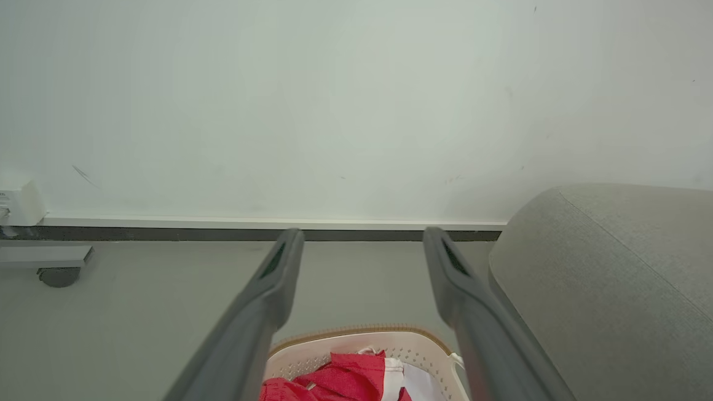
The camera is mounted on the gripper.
how far away is the spot at pixel column 119, row 219 from the camera in this shot
[A] 66.8 cm
[B] 181.9 cm
[C] 110.3 cm
[D] 300.0 cm
A

Give the range difference of the spot at pixel column 460, row 146 relative to the spot at pixel column 168, row 305.
[A] 25.0 cm
[B] 15.3 cm
B

Say the depth of the spot at pixel column 592, row 244.
[A] 46.4 cm
[B] 65.6 cm
[C] 23.3 cm
[D] 32.9 cm
A

So how far away from us is the spot at pixel column 556, row 45 in this picture?
[A] 260.7 cm
[B] 64.1 cm
[C] 129.3 cm
[D] 525.6 cm
B

What's the distance from my viewpoint to the dark caster near column 58, row 276?
[A] 39.8 cm
[B] 55.9 cm
B

Give me the range from the camera to the spot at pixel column 361, row 23.
[A] 39.3 cm
[B] 55.8 cm
B

In three-dimensional space, how far apart are the spot at pixel column 361, row 23 and the dark caster near column 58, row 276?
[A] 46.1 cm
[B] 76.2 cm
B

